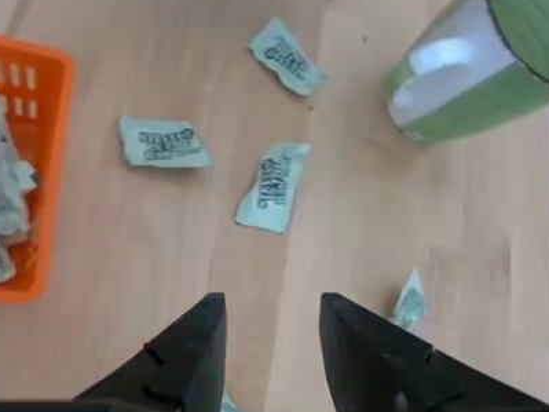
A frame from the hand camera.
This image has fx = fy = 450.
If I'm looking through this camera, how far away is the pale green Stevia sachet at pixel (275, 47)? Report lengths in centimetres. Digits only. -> 30.5
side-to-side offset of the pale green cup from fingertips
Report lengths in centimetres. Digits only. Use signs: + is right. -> 13.7
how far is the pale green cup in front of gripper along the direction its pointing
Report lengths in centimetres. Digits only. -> 15.8
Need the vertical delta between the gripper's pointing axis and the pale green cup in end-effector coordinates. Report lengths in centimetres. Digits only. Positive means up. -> 6.5
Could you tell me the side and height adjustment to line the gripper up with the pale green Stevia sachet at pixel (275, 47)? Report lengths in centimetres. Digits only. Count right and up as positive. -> (2.2, 7.0)
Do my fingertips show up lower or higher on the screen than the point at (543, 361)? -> higher
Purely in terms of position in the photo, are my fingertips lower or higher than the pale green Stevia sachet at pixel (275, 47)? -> lower
